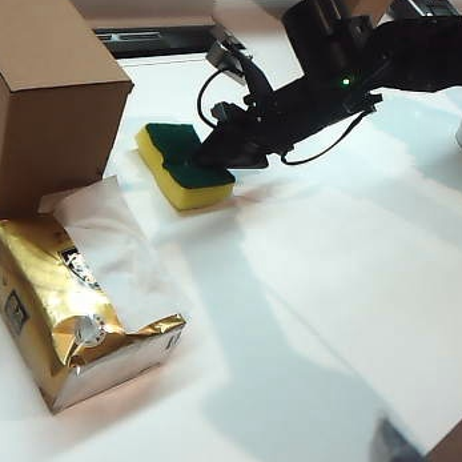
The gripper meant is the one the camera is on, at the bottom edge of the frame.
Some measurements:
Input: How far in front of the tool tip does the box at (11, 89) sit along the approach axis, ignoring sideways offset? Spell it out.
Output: thirty centimetres
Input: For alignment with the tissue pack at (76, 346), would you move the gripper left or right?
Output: left
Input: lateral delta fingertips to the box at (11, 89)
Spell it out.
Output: twelve centimetres left
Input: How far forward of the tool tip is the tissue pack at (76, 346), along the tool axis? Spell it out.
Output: twenty-four centimetres
